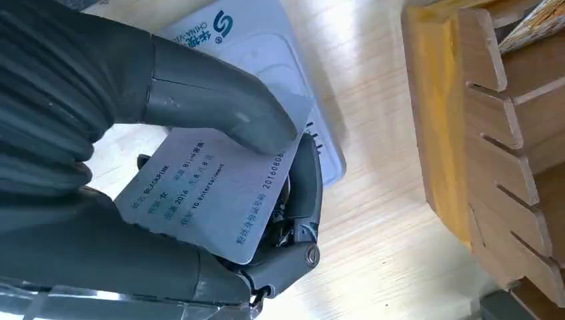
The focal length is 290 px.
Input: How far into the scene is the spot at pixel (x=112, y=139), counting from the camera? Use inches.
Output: 7.3 inches
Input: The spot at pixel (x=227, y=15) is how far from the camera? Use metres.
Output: 0.151 metres
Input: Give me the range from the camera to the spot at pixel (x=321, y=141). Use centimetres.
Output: 18.6 centimetres
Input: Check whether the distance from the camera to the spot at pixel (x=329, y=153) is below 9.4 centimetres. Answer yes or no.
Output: No
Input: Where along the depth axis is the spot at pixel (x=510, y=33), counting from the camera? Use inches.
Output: 5.2 inches
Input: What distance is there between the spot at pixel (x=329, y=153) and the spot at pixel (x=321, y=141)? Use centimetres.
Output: 1.1 centimetres
